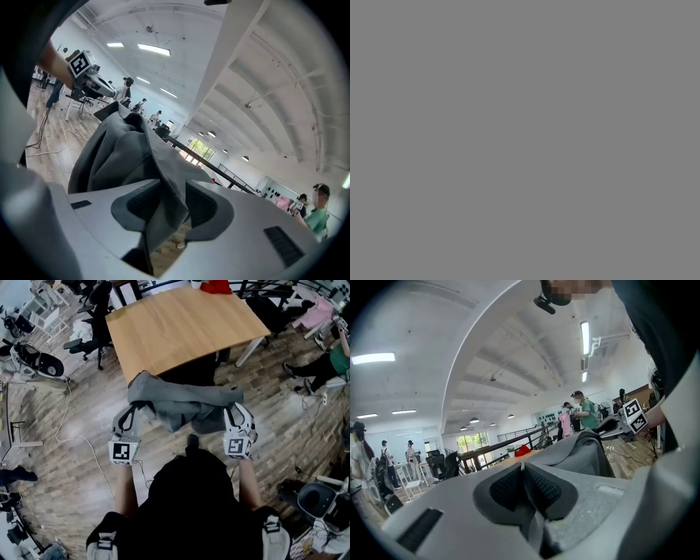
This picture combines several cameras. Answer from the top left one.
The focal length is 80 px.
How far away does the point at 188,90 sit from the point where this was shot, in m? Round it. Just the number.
4.5
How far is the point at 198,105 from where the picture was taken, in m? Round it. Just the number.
2.4
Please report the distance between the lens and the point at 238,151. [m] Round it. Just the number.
5.9
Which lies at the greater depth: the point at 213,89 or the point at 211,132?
point at 211,132
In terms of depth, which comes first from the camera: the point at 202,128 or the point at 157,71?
point at 157,71
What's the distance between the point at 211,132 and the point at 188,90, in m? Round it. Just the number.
2.9
